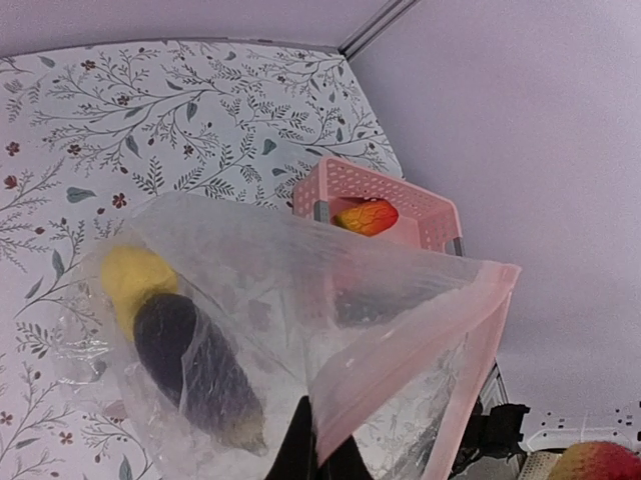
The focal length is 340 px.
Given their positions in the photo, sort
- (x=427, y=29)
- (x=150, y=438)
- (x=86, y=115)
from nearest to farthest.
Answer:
1. (x=150, y=438)
2. (x=86, y=115)
3. (x=427, y=29)

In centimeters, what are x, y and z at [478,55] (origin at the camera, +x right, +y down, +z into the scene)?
(28.5, -32.0, 50.2)

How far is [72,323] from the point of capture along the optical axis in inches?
10.16

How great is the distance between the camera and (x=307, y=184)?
1.395 ft

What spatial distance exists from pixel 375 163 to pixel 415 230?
0.458ft

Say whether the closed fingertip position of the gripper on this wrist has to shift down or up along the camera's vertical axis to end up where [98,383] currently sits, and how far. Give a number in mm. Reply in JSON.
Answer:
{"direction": "down", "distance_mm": 88}

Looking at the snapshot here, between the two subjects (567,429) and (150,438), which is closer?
(150,438)

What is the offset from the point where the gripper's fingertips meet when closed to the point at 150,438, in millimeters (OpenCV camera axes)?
(-161, 144, 169)

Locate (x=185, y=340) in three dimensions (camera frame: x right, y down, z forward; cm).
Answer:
(-10.0, 8.0, 23.9)

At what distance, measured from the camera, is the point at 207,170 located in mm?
394

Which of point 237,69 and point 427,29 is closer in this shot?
point 237,69

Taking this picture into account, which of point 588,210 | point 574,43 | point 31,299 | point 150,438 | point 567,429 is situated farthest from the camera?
point 588,210

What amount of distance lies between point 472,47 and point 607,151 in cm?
29.4

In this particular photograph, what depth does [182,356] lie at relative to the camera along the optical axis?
0.234 metres

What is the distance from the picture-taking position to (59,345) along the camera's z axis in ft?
0.804

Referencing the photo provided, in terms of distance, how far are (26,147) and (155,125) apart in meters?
0.159

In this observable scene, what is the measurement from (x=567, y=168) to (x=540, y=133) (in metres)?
0.074

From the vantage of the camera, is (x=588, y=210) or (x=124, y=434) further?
(x=588, y=210)

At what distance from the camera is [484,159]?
55.8 cm

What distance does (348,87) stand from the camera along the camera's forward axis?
24.21 inches

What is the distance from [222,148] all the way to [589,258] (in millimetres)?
611

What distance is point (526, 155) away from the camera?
1.638 ft

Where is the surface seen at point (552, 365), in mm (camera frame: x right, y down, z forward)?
(478, 264, 547)

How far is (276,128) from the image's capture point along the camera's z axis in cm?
47.8

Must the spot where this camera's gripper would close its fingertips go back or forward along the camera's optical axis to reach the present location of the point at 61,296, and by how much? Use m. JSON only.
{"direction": "forward", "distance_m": 0.165}

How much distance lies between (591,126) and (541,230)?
203mm

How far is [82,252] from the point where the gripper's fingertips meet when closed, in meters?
0.302
